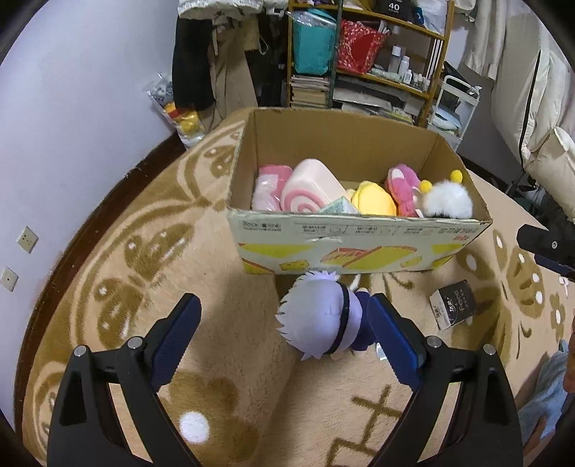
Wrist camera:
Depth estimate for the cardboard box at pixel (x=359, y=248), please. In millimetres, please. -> ~176 millimetres
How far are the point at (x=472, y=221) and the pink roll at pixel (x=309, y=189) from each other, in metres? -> ~0.156 metres
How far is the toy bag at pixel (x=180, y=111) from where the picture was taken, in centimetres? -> ~84.4 centimetres
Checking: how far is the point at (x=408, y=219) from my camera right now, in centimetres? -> ~13.8 centimetres
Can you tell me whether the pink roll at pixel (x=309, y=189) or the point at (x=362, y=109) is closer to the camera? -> the pink roll at pixel (x=309, y=189)
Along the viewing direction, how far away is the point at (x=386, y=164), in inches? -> ~10.6 inches
